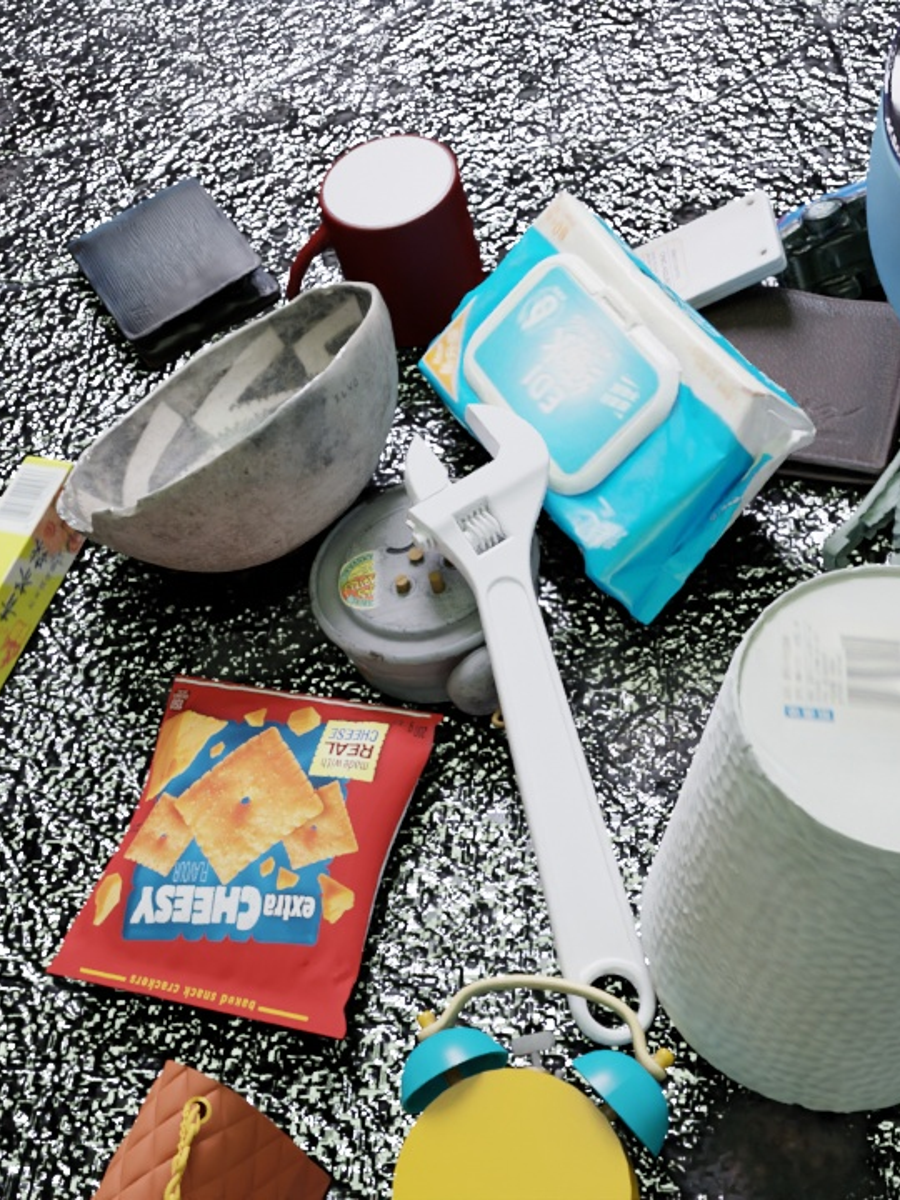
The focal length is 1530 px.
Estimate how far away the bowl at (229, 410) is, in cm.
72.7
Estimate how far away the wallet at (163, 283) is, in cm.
87.5
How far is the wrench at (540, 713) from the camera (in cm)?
62.2
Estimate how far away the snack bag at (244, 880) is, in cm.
64.1
